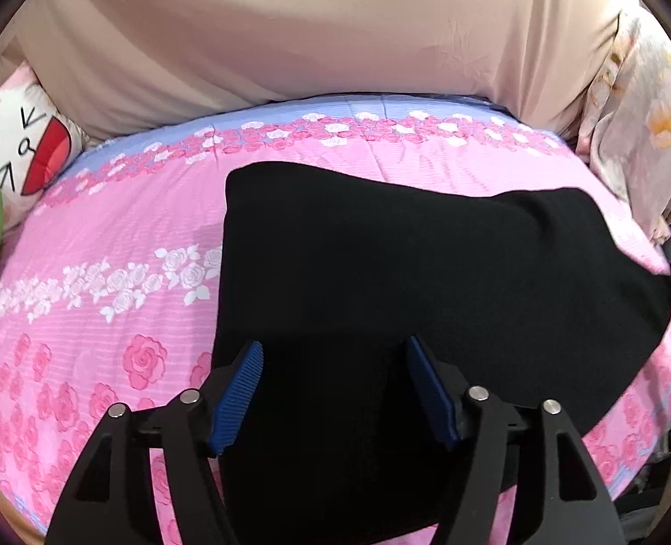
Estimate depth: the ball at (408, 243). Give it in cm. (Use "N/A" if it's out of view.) N/A
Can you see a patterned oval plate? No.
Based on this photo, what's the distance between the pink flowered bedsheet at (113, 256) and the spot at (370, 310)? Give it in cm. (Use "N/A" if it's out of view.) 24.9
